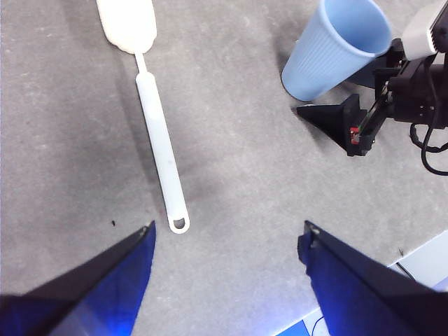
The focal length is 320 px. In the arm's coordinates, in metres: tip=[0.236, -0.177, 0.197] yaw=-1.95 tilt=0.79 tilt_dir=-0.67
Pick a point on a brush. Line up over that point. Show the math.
Brush: at (157, 134)
Spot straight below the gripper: (173, 277)
Offset right in the picture ~ -0.027 m
Offset up in the picture ~ 0.133 m
Picture right, in the arm's axes = (cos(yaw), sin(yaw)) = (cos(-1.95), sin(-1.95)) = (-0.370, -0.929)
Picture up, in the arm's axes = (-sin(yaw), cos(yaw)) = (0.929, -0.370)
Move = offset right * picture right + offset up * picture up = -0.027 * (-0.370, -0.929) + 0.133 * (0.929, -0.370) = (0.134, -0.024) m
Goal = tip + move = (0.236, -0.177) + (0.134, -0.024) = (0.370, -0.201) m
Distance to move = sqrt(0.134**2 + (-0.024)**2) = 0.136 m
Lined up before the move (within 0.02 m)? 0.136 >= 0.02, so no
